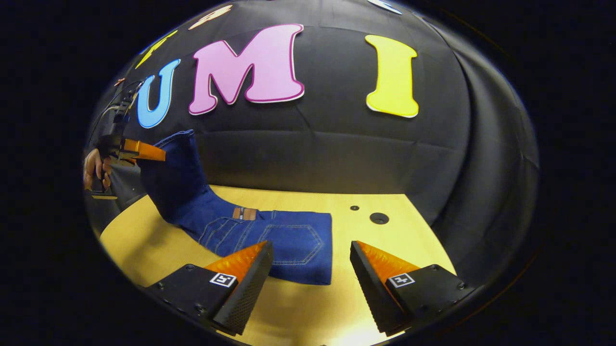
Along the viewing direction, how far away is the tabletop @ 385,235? roughly 0.306 m
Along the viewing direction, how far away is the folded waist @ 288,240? roughly 0.270 m
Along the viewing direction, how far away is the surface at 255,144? roughly 0.415 m
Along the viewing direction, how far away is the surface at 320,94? roughly 0.321 m
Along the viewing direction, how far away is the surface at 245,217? roughly 0.351 m
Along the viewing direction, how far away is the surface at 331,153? roughly 0.411 m
